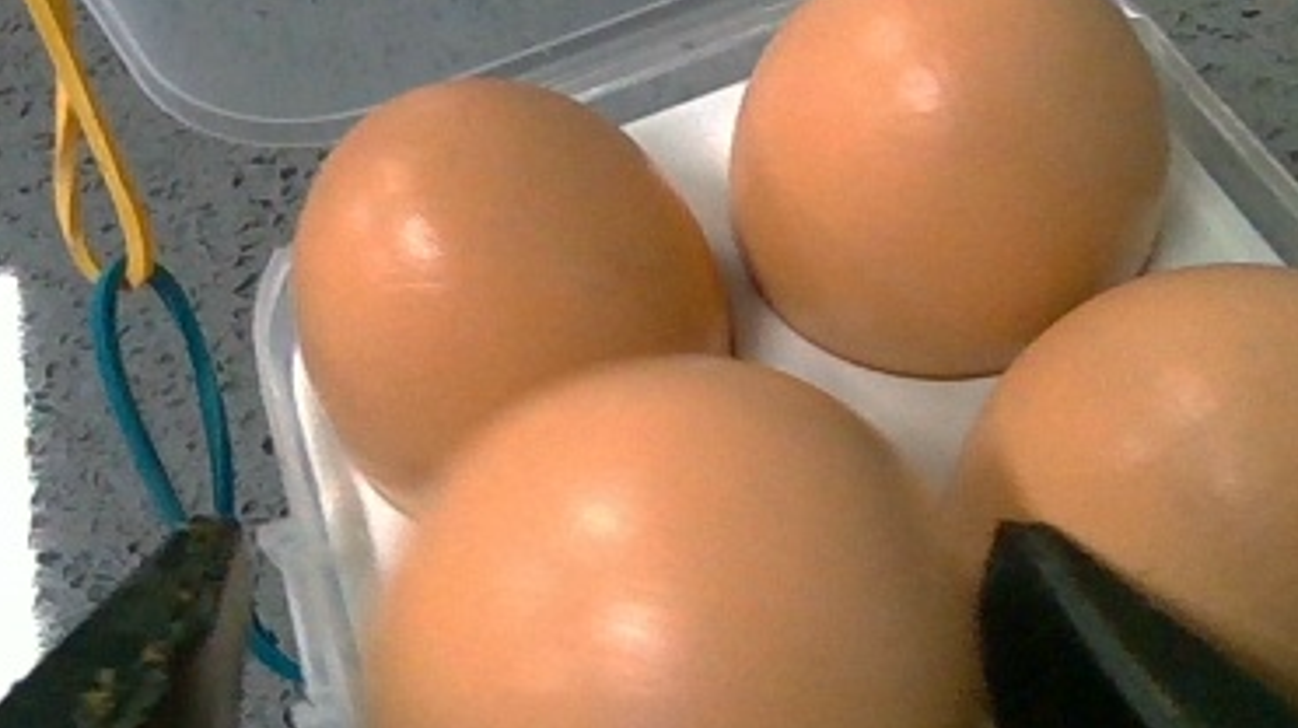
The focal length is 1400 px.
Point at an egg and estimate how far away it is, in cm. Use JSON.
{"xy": [949, 159], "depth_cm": 12.0}
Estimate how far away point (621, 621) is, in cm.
8.3
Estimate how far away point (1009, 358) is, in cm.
12.7
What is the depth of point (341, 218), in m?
0.123
